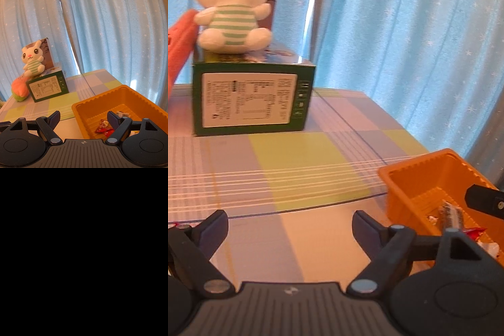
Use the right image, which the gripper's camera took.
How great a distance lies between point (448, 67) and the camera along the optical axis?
2.604 feet

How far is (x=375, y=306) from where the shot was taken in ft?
0.183

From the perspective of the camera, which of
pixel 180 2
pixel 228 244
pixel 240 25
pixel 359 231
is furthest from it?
pixel 180 2

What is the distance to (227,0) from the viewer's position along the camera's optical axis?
287 millimetres

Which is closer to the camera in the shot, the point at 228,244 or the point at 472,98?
the point at 228,244

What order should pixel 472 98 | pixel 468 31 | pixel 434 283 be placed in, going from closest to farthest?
pixel 434 283
pixel 468 31
pixel 472 98

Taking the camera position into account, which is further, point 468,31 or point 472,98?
point 472,98

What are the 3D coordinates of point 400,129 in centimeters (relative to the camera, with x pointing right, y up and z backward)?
(15.9, 9.0, -59.2)

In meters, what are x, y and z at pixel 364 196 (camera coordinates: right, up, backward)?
(0.043, -0.041, -0.370)

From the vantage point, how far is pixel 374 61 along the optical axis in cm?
72.4

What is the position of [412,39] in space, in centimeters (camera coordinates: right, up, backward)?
(26.1, 39.7, -70.3)

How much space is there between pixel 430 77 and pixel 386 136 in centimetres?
41.7

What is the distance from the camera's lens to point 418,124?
934 mm

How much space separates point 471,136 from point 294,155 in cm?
82.5

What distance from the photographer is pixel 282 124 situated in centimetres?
43.0

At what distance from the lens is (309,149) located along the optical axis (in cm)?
42.1

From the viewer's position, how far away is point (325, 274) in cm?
25.4

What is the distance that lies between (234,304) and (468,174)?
0.440 metres

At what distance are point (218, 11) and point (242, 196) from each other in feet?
0.905

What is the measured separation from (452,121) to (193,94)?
0.891m

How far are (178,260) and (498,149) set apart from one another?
1315 millimetres

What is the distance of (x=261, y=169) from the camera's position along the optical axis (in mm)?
348
